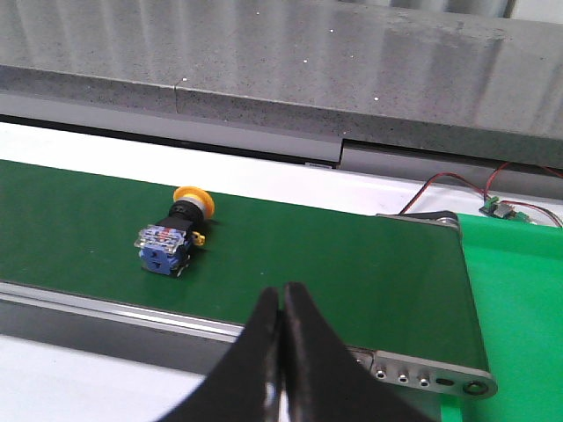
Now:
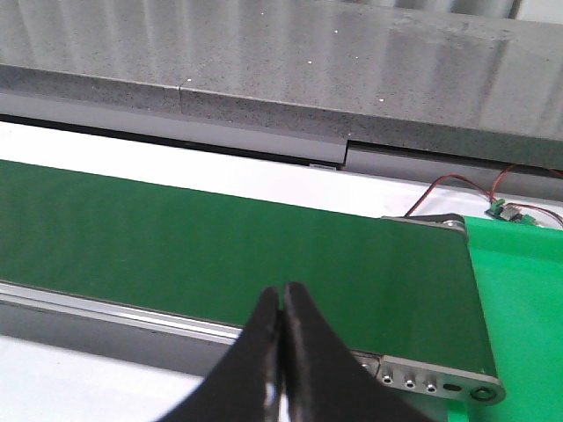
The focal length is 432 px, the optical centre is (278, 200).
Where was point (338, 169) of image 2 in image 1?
[333, 167]
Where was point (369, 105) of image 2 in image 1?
[364, 103]
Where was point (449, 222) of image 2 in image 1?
[443, 220]
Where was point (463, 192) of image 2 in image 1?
[457, 190]
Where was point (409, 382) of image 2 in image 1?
[402, 377]
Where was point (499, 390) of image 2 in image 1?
[491, 384]
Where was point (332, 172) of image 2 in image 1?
[328, 171]
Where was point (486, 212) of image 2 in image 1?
[480, 209]
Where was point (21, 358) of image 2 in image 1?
[17, 356]
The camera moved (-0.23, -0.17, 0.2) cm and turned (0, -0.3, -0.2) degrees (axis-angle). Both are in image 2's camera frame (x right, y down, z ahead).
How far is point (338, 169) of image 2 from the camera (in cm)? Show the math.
In image 1: (333, 167)
Lens distortion: small
Without the rotation = (333, 167) rotated by (0, 0.3, 0.2) degrees = (335, 167)
Disparity in x = 335 - 338 = -3 px, too small to triangulate
Depth ≈ 61.6 cm
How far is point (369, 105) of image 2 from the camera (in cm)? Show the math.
In image 1: (364, 103)
Lens distortion: small
Without the rotation = (364, 103) rotated by (0, 0.3, 0.2) degrees = (367, 103)
Disparity in x = 367 - 369 = -2 px, too small to triangulate
Depth ≈ 56.3 cm
